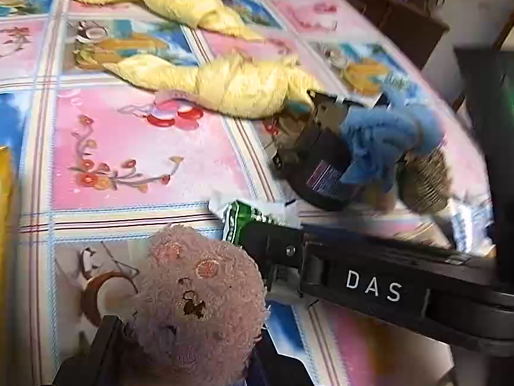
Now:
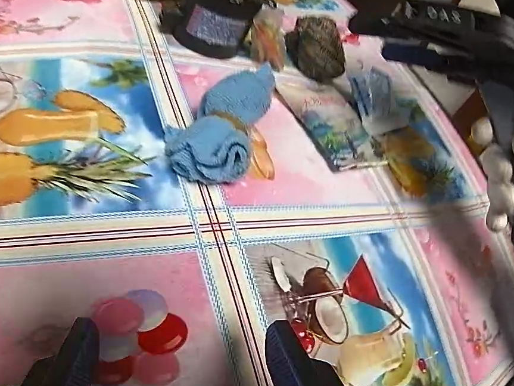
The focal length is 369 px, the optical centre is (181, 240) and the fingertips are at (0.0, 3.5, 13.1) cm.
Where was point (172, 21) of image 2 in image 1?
[289, 170]
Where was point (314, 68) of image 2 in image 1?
[421, 206]
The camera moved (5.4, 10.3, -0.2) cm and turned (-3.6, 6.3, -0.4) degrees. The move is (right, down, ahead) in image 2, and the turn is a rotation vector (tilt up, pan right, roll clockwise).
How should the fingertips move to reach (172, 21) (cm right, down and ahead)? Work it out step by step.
Same point in image 1: (289, 170)
Lens distortion: too large to triangulate
Depth ≈ 24.6 cm
Right of the camera ≈ -0.7 cm
Down from the camera ≈ -16.7 cm
From the fingertips = (right, down, depth) - fingertips = (-0.7, -16.7, 24.6) - (0.0, 3.5, 13.1) = (-0.7, -20.2, 11.5) cm
Between the fingers? no
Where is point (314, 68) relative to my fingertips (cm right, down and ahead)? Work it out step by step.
Same point in image 1: (421, 206)
Lens distortion: too large to triangulate
Depth ≈ 27.6 cm
Right of the camera ≈ 11.4 cm
Down from the camera ≈ -14.7 cm
From the fingertips = (right, down, depth) - fingertips = (11.4, -14.7, 27.6) - (0.0, 3.5, 13.1) = (11.4, -18.2, 14.5) cm
Between the fingers? no
